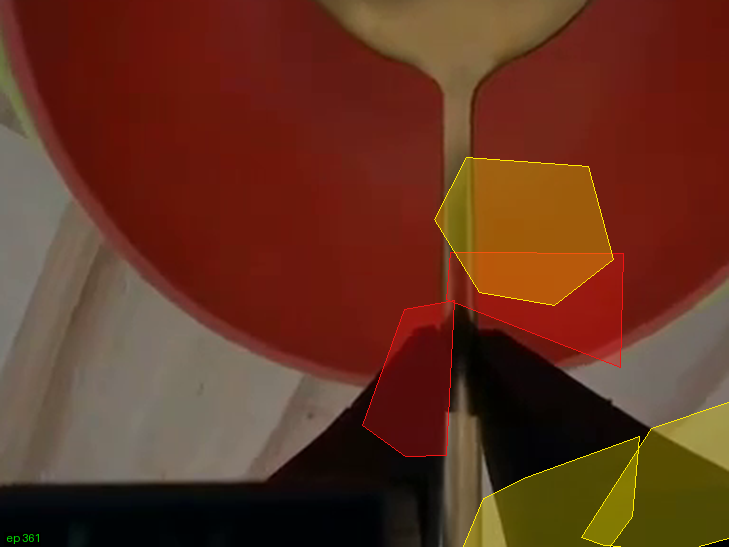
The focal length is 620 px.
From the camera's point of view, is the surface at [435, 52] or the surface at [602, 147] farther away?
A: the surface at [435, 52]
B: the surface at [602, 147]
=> B
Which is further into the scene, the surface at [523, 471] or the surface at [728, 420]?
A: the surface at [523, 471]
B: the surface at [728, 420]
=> B
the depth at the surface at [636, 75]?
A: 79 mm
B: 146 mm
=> B
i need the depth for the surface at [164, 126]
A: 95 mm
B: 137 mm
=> B
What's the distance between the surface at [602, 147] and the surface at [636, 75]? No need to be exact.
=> 19 mm
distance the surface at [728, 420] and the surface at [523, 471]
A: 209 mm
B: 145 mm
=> A
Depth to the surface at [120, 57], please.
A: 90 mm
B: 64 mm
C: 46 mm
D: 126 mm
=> D
